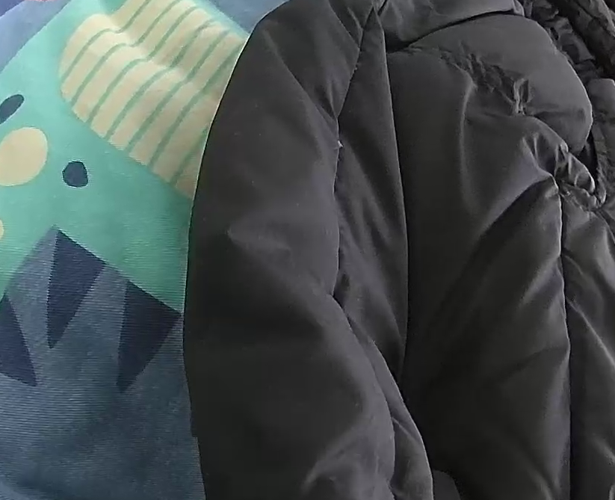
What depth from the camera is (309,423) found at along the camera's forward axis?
7.5cm

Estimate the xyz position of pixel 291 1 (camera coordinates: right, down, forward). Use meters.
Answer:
(-0.007, -0.086, 0.143)

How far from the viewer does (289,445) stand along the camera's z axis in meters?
0.073

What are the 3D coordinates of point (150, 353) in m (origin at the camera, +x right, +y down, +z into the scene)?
(-0.041, 0.026, 0.112)

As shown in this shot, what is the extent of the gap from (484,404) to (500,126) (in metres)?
0.089

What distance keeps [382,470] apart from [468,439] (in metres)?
0.048

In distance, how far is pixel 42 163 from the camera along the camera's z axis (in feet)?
0.372

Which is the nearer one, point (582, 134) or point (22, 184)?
point (22, 184)

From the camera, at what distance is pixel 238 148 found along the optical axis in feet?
0.363

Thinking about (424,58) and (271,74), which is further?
(424,58)

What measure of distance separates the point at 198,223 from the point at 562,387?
104mm

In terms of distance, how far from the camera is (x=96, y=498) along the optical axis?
0.316ft

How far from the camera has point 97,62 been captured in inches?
5.28

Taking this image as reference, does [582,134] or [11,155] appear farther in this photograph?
[582,134]

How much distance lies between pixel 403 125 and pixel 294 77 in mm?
35

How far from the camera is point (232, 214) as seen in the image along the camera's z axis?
3.98 inches

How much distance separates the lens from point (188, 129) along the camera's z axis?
0.138m

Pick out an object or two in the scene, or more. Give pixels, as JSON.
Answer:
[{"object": "black puffer jacket", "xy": [477, 223]}]
